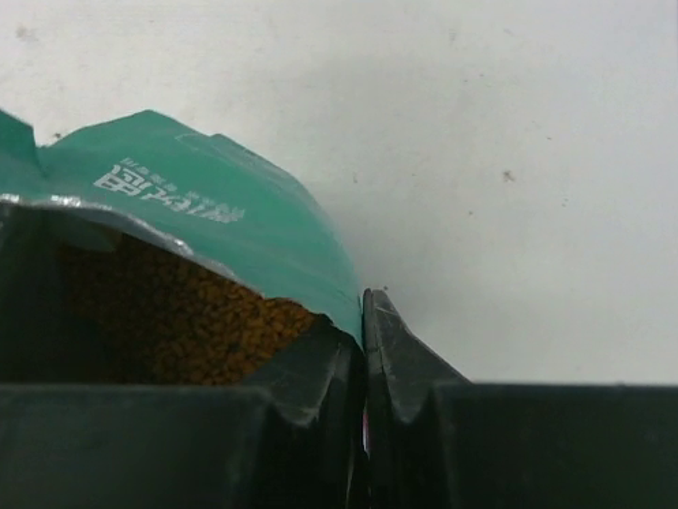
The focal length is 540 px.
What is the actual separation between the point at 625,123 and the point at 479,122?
0.484 ft

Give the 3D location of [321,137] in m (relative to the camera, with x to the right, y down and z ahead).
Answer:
(-0.016, -0.107, 0.487)

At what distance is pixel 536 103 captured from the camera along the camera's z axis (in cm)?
49.7

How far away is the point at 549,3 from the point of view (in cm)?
49.8

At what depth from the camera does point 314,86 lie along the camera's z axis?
19.19 inches

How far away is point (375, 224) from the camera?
48.9 cm

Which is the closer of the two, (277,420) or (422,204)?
(277,420)

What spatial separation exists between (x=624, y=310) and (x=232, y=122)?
16.05 inches

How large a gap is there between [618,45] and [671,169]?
0.437 feet

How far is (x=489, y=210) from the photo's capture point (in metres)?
0.49

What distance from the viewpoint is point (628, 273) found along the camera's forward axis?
19.71 inches

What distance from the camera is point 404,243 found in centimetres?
49.1

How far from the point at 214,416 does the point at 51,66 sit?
0.54 m

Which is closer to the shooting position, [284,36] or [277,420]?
[277,420]

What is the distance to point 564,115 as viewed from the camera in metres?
0.50

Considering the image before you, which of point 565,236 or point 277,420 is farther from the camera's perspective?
point 565,236

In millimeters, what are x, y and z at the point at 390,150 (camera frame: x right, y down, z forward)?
(48, -96, 490)

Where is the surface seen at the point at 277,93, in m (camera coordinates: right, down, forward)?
(-0.056, -0.147, 0.486)

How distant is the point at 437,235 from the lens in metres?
0.49

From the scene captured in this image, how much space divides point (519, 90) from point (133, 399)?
0.52 m

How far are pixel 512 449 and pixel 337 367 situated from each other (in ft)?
0.20
